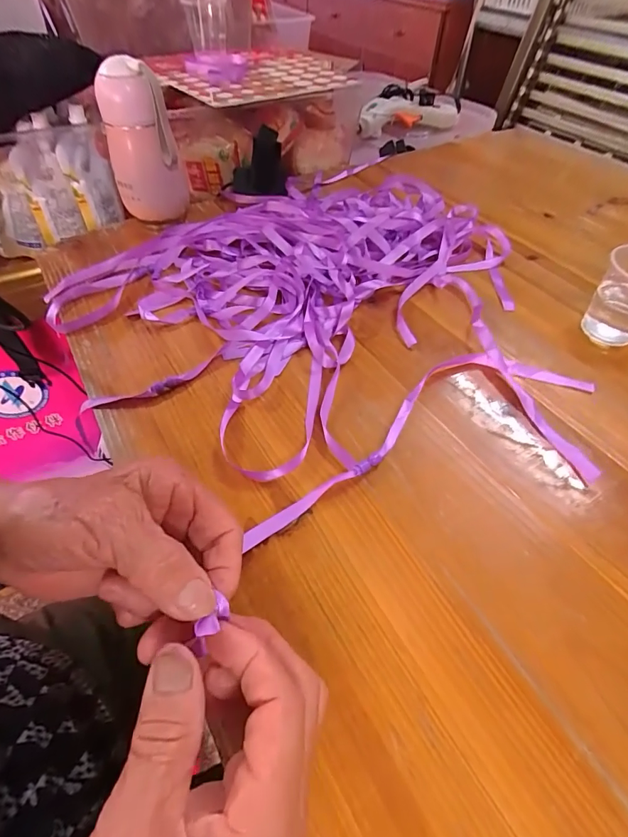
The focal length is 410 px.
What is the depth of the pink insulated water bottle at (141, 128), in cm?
43.3
